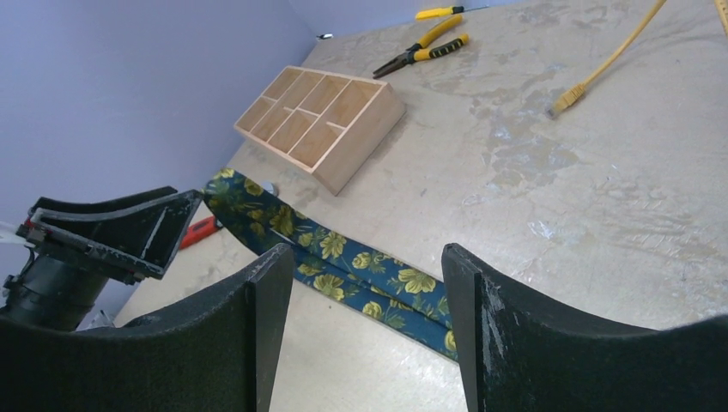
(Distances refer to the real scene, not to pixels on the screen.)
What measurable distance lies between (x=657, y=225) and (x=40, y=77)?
82.0 centimetres

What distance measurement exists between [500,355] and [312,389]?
12.83 inches

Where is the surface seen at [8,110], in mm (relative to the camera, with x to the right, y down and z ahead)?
(-547, -154, 556)

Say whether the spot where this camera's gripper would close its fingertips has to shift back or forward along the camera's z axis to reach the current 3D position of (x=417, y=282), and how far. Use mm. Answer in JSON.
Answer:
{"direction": "forward", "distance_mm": 197}

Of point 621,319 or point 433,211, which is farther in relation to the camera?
point 433,211

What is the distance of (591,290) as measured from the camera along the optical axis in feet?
0.929

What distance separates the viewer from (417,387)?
0.313 metres

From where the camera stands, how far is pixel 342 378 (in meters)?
0.355

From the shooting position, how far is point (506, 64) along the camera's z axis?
46.8cm

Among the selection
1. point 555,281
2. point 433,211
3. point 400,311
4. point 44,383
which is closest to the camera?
point 44,383

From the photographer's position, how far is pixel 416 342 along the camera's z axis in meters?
0.335

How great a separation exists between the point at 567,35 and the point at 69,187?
77.8 centimetres

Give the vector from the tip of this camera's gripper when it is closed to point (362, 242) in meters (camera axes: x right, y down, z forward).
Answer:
(-0.008, 0.020, 0.285)

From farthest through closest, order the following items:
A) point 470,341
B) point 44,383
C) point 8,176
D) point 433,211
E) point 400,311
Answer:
point 8,176 → point 433,211 → point 400,311 → point 470,341 → point 44,383

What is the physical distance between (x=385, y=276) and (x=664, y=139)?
0.896 feet

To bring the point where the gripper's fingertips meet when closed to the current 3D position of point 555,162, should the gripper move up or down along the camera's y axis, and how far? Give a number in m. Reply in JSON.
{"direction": "up", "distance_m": 0.063}

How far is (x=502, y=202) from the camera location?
1.198 ft

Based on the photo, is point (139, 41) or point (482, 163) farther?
point (139, 41)

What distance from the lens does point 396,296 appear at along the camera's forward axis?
35.2cm

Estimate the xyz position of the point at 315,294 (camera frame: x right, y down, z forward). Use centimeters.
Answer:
(-6.4, 9.5, 43.0)

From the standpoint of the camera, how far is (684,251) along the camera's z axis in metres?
0.264

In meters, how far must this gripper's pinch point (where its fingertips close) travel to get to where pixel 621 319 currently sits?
0.221

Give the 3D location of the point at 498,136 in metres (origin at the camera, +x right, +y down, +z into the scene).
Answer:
(0.141, -0.085, 0.413)

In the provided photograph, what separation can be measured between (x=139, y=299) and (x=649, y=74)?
78.1 cm

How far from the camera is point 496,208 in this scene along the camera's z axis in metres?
0.366

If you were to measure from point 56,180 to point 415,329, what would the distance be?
0.637 metres

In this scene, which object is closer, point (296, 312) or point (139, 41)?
point (296, 312)
